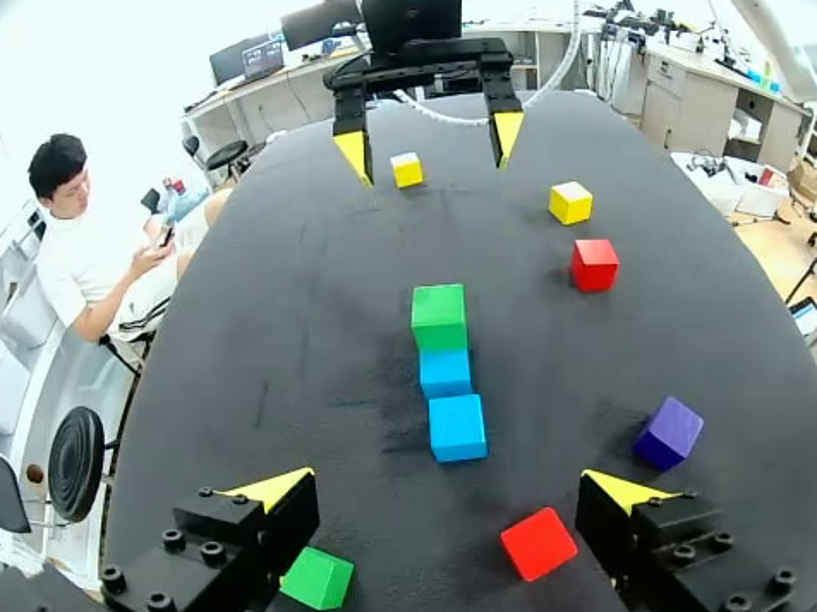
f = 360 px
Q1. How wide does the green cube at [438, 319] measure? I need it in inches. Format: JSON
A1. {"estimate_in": 1.2}

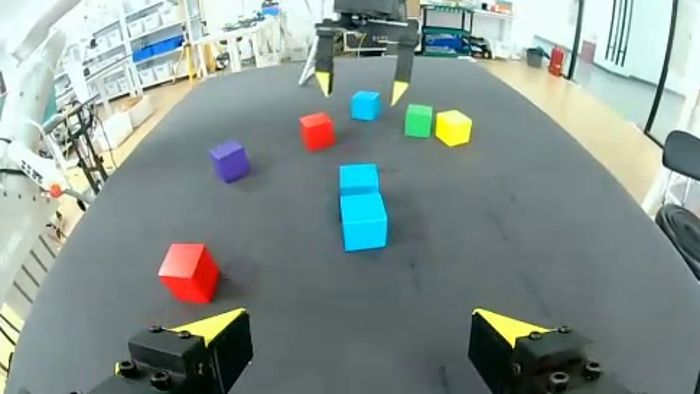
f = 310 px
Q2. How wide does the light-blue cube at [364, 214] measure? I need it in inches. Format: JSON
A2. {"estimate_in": 1.2}

